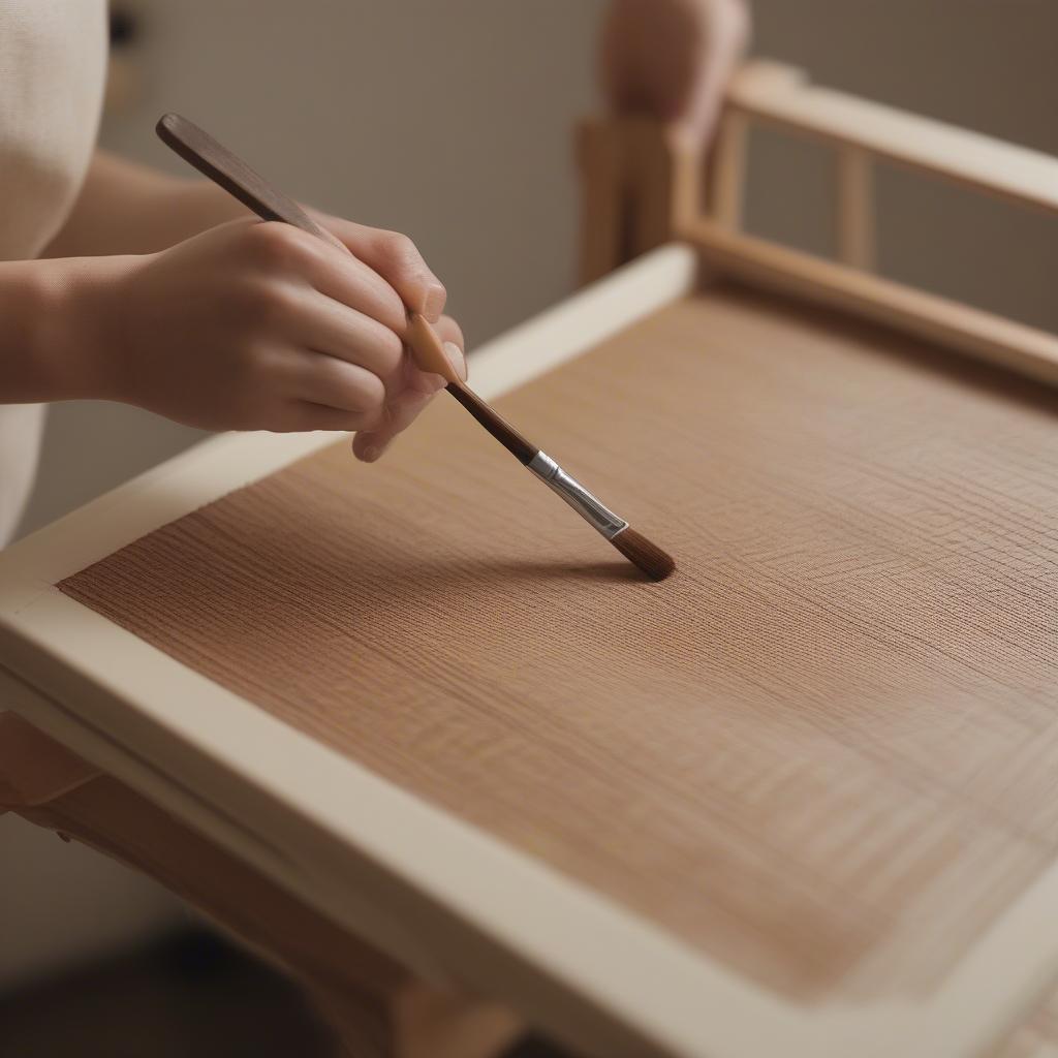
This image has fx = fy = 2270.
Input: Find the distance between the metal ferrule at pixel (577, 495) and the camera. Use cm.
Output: 76.0 cm
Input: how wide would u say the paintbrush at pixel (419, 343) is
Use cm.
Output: 1.0 cm
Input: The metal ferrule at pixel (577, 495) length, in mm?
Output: 38 mm
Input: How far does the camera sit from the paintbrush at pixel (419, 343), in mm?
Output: 720 mm
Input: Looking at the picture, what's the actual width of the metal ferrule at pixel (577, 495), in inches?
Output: 0.3 in
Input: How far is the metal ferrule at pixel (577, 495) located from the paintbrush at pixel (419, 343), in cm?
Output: 8.1 cm
